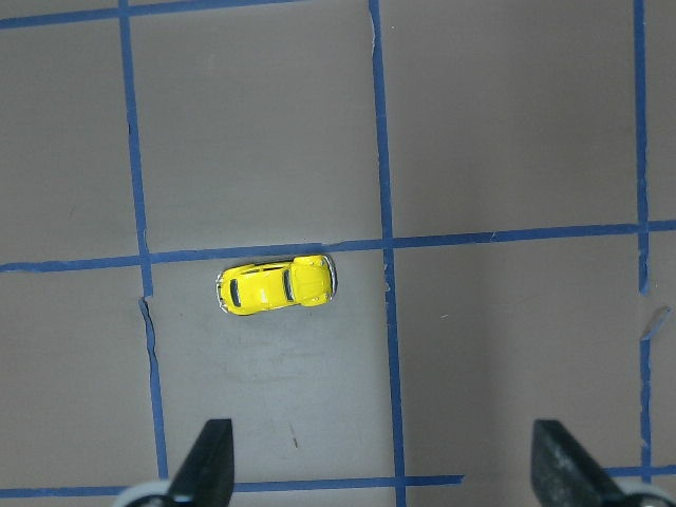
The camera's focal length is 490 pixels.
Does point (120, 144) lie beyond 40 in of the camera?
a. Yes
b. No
b
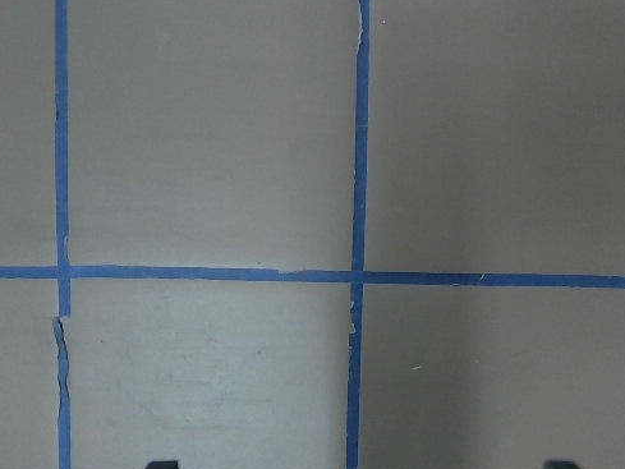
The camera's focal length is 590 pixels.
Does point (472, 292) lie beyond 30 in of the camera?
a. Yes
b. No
b
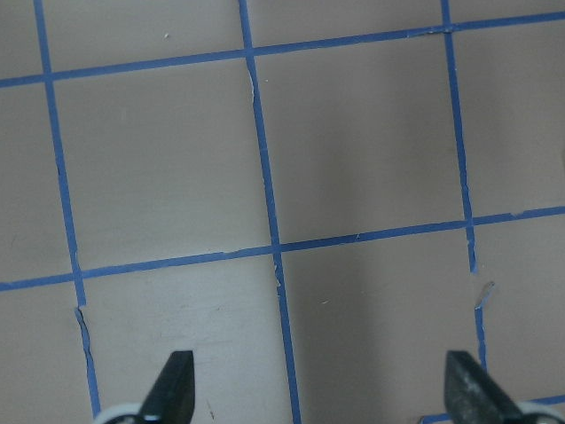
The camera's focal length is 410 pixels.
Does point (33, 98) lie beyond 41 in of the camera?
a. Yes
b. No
b
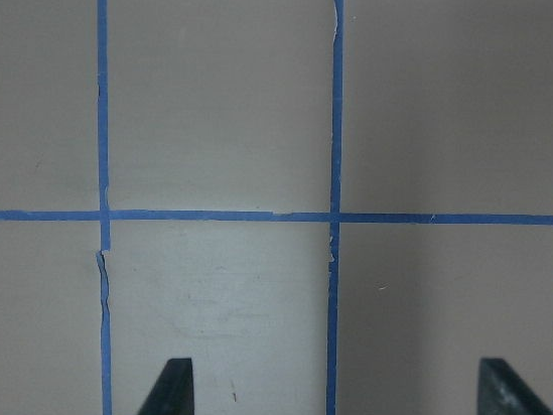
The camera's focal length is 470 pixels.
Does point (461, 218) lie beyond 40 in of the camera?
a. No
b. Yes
a
